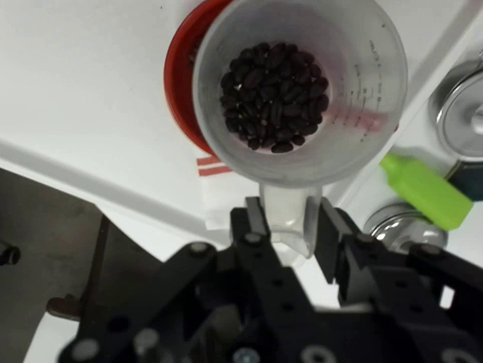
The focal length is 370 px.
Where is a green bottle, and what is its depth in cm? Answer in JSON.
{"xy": [416, 183], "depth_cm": 37.8}
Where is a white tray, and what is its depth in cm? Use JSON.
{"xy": [56, 114], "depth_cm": 41.6}
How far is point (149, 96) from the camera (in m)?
0.402
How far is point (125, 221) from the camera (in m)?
0.487
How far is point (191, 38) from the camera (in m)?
0.337
